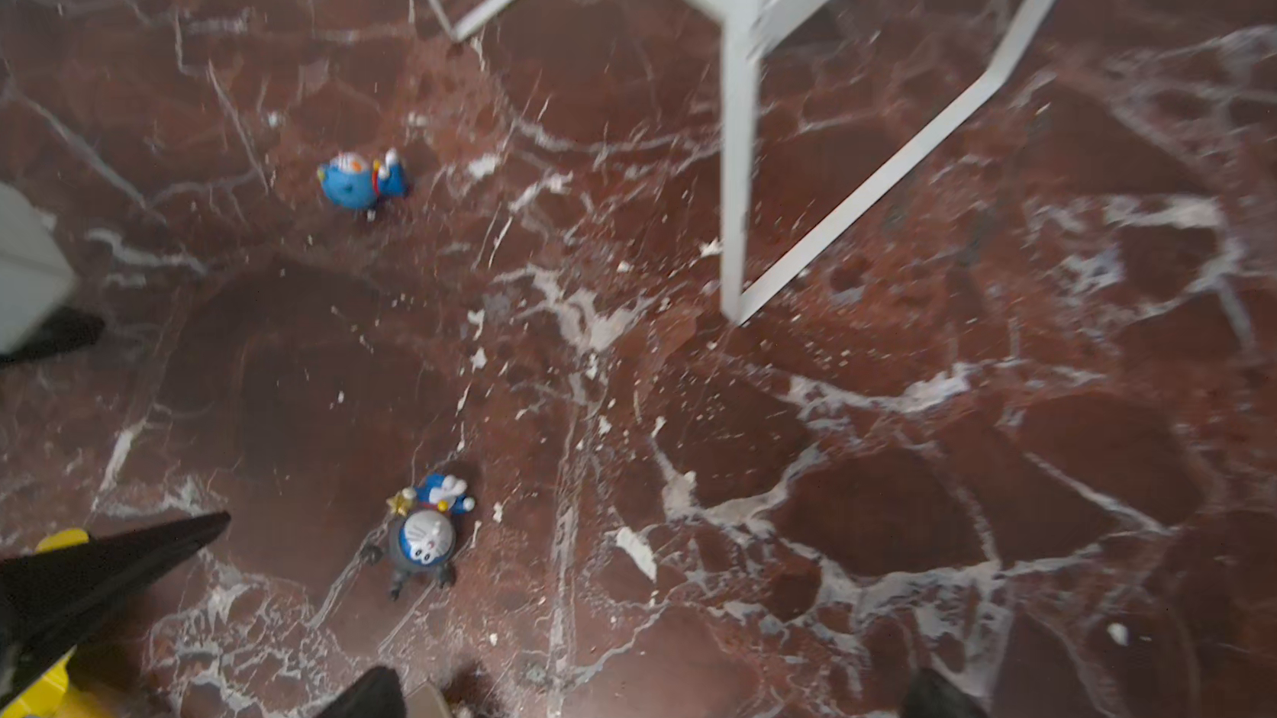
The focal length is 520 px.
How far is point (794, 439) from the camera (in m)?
0.253
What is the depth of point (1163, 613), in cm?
21.2
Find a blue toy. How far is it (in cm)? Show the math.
Pixel: (355, 185)
Edges: (325, 194), (401, 163)
Size in pixels = √((401 − 325)² + (194 − 163)²) = 82 px
Real size ≈ 4.7 cm
Depth = focal length × real size / size in pixels = 520 × 4.7 / 82 = 29.8 cm
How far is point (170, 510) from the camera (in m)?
0.290
